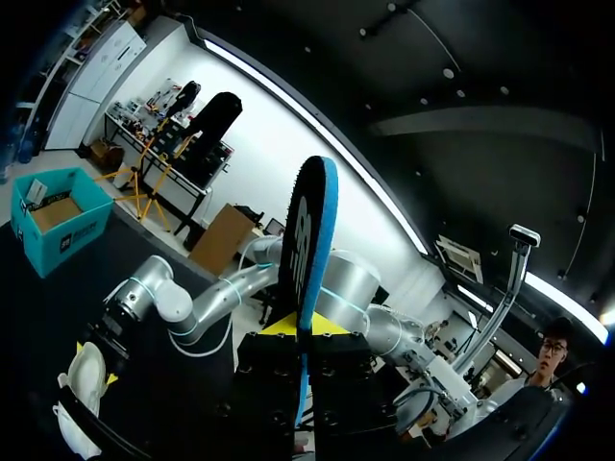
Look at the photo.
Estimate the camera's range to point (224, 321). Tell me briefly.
Somewhere near 0.76 m.
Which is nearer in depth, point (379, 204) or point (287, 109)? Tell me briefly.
Going with point (287, 109).
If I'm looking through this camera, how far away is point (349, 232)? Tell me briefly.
Estimated at 3.73 m.
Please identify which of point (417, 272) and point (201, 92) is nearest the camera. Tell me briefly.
point (201, 92)
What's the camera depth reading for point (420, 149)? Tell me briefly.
Looks like 2.62 m.
